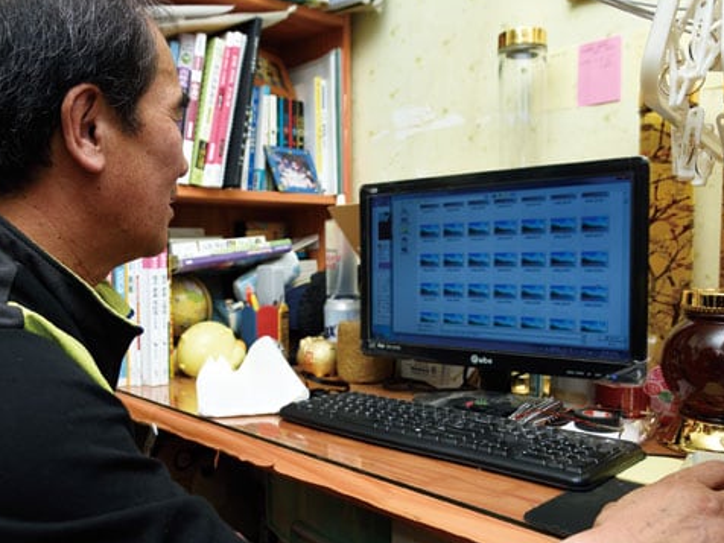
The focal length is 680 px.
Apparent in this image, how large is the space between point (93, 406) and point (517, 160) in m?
1.12

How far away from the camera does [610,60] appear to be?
130 cm

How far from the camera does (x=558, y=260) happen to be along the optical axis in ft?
3.40

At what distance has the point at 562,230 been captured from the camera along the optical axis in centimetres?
103

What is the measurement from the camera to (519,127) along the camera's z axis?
4.61ft

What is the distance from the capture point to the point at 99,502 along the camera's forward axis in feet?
1.38

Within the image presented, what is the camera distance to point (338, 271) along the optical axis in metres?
1.48

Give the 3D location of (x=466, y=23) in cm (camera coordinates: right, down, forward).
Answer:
(23, -54, 152)

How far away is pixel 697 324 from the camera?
93 cm

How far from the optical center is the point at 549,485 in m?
0.73

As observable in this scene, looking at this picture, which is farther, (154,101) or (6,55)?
(154,101)

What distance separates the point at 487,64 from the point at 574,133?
256mm

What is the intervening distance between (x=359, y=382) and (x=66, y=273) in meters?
0.75

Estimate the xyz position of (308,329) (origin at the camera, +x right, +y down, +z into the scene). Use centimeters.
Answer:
(-12, 13, 150)

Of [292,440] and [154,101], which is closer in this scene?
[154,101]

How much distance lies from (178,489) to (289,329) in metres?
1.01

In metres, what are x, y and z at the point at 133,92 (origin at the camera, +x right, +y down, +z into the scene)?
(-0.23, -0.18, 0.69)

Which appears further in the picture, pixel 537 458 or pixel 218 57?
pixel 218 57

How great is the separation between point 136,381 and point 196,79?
64cm

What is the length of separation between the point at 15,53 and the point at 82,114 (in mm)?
77

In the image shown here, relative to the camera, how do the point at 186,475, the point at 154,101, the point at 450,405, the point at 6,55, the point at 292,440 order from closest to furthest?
the point at 6,55 < the point at 154,101 < the point at 292,440 < the point at 450,405 < the point at 186,475

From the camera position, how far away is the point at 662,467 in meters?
0.80

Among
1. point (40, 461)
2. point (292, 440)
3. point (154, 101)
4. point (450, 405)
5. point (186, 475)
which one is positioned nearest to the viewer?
point (40, 461)
